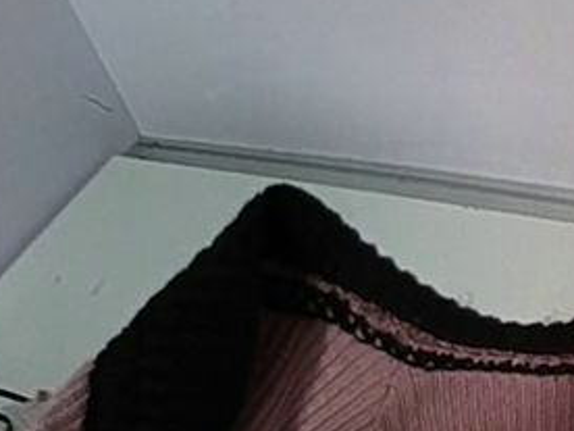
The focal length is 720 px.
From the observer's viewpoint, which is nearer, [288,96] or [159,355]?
[159,355]

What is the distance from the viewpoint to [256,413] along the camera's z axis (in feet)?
0.391

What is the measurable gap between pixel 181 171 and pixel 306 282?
700 millimetres

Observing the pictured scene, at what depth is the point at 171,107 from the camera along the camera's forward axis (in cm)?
85.9

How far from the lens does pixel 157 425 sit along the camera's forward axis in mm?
109

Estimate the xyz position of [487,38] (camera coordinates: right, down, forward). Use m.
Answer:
(0.165, -0.143, 0.558)

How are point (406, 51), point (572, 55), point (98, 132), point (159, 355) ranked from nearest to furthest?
1. point (159, 355)
2. point (572, 55)
3. point (406, 51)
4. point (98, 132)

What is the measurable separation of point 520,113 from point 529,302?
0.552 ft

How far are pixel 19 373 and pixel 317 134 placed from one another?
390mm

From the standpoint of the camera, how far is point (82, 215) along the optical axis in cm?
81.8

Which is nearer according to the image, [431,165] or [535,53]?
[535,53]

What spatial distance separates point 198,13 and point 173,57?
0.084m

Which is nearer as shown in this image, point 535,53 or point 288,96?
point 535,53

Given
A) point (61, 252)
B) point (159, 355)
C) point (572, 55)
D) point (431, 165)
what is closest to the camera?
point (159, 355)

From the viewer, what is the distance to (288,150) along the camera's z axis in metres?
0.796

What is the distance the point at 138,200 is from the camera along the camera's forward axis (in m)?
0.801

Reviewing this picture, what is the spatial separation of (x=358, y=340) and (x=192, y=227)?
61.4 centimetres

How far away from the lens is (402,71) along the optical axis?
2.074 feet

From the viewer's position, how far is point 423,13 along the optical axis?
0.576m

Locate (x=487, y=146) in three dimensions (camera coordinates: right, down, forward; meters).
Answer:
(0.184, -0.062, 0.635)

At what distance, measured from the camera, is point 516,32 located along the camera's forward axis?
54.0cm

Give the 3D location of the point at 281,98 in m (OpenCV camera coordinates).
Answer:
(-0.005, -0.122, 0.745)

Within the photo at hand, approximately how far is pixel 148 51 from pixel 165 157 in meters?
0.141
